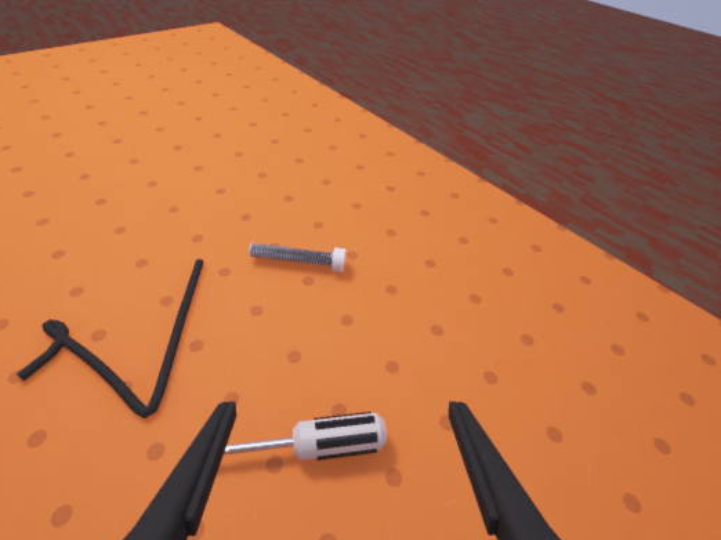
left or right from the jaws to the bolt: Left.
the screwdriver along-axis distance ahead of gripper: 2.1 in.
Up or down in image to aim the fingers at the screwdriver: Down.
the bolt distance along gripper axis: 6.3 in.
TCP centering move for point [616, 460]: Right by 5.2 in / down by 3.4 in.
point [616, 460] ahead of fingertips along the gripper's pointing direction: 2.6 in.
